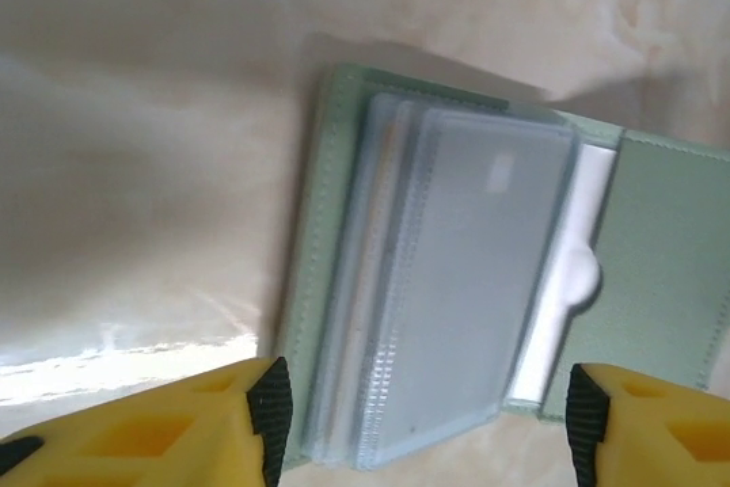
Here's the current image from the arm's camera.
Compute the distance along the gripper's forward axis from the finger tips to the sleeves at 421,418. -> 1.4 in
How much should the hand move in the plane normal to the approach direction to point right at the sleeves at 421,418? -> 0.1 in to the left and 2.0 in down
